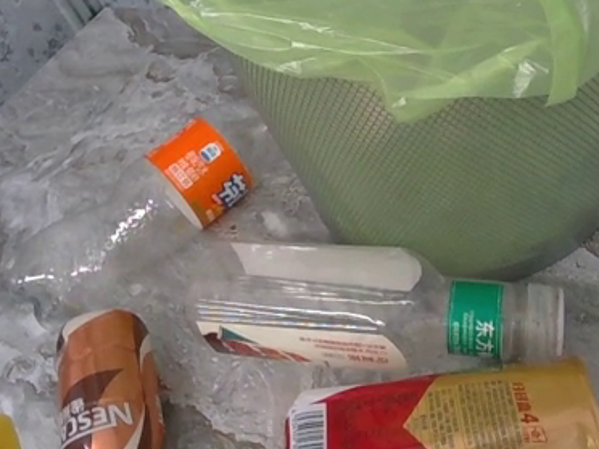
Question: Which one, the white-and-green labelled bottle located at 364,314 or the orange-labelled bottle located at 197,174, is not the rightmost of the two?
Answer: the orange-labelled bottle

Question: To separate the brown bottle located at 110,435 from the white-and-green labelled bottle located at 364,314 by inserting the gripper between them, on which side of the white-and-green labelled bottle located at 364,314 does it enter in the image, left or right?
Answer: left

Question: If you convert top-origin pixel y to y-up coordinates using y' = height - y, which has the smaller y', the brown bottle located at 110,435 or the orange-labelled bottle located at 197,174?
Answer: the brown bottle

